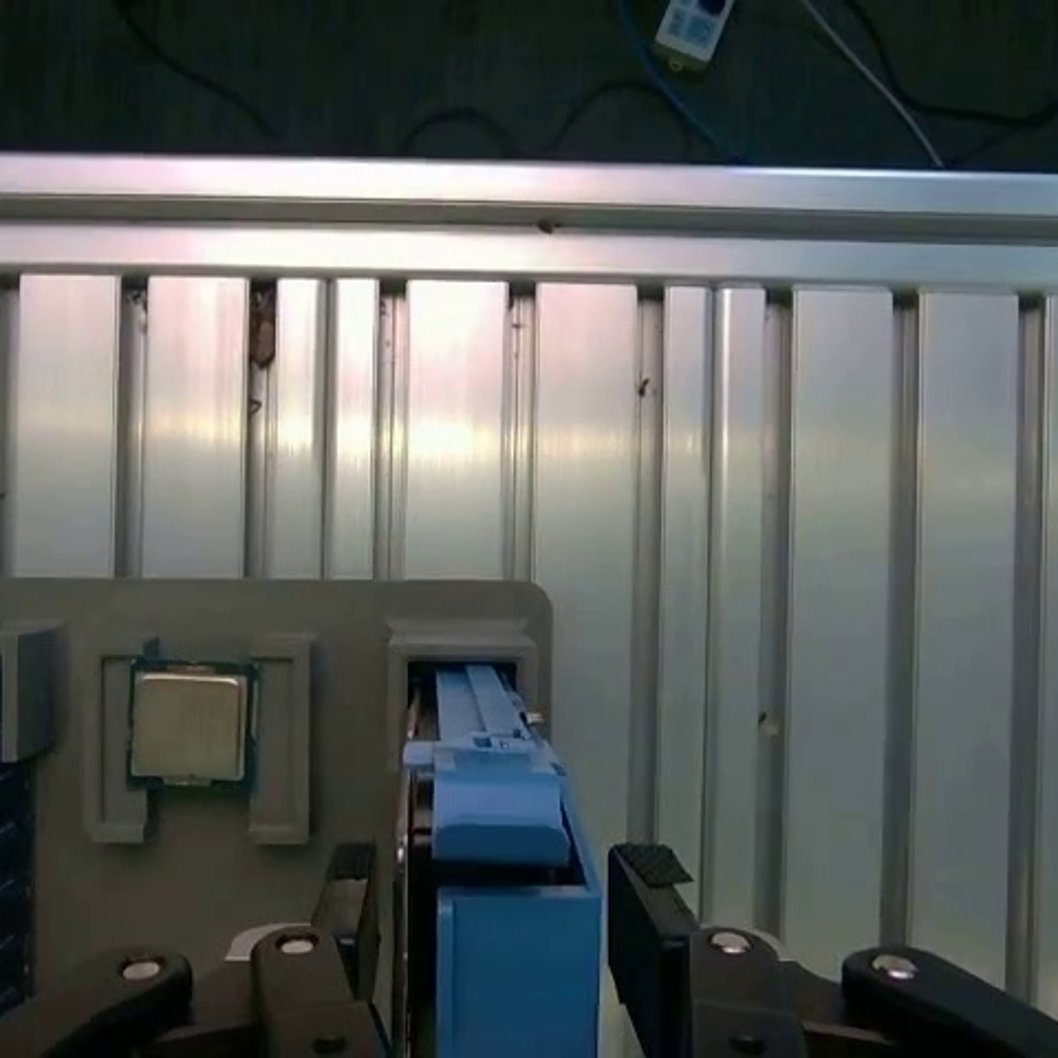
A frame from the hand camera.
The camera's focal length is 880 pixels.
- From this photo, how wide is the processor chip at (x=190, y=706)? In cm, please.
- 3.3 centimetres
- the depth at the processor chip at (x=190, y=706)? In cm, please.
- 24.7 centimetres
